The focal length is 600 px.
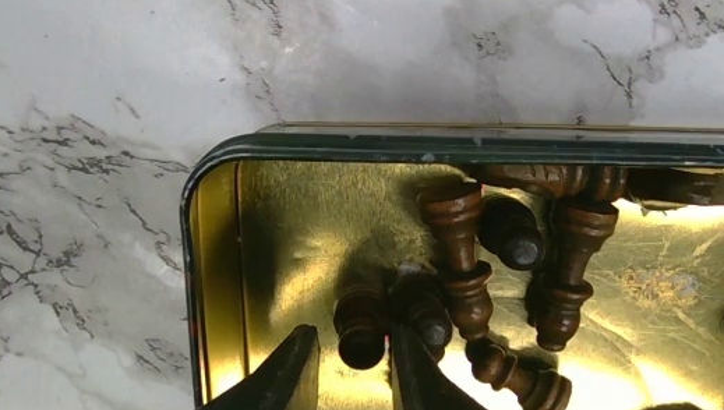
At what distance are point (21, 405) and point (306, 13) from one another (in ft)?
0.479

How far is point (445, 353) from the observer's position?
17.6 cm

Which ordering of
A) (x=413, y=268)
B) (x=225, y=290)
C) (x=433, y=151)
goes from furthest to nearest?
1. (x=413, y=268)
2. (x=225, y=290)
3. (x=433, y=151)

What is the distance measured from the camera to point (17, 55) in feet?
0.541

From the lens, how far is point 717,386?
0.175 m

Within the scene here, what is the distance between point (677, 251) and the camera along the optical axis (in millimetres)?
167

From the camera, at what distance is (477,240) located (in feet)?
0.545

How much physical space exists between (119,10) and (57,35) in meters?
0.018

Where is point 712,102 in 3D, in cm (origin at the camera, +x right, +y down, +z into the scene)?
(9.5, -2.8, 16.2)

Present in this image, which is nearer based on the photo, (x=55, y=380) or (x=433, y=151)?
(x=433, y=151)

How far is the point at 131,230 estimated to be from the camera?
173mm

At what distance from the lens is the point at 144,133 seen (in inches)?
6.61

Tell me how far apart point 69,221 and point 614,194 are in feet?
0.484

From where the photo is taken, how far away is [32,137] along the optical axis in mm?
169

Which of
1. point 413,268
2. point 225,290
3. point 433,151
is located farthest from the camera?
point 413,268

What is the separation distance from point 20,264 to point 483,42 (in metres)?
0.144

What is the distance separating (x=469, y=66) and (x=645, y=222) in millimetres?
65

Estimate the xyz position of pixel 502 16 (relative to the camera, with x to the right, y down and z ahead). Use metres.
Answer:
(0.037, -0.048, 0.159)

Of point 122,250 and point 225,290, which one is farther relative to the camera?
point 122,250

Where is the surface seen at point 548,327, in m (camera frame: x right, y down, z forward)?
(0.051, 0.033, 0.161)

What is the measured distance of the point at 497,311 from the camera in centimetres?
17.2

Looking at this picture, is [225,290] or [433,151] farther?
[225,290]

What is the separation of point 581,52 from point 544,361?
8.8cm
